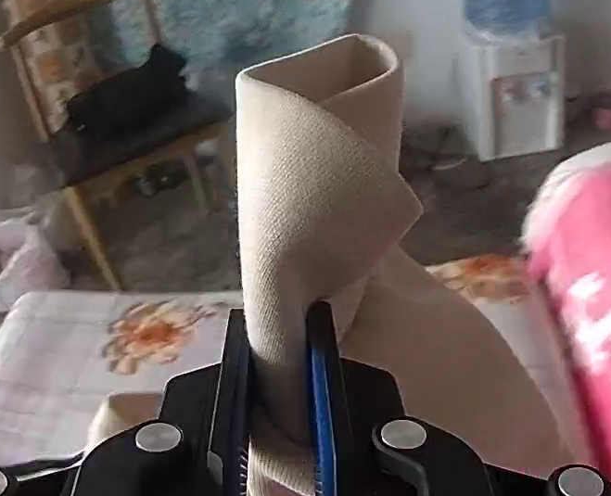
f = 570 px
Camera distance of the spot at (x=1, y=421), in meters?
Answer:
about 0.47 m
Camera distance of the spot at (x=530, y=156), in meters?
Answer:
about 1.55 m
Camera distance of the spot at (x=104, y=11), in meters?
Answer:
about 1.58 m
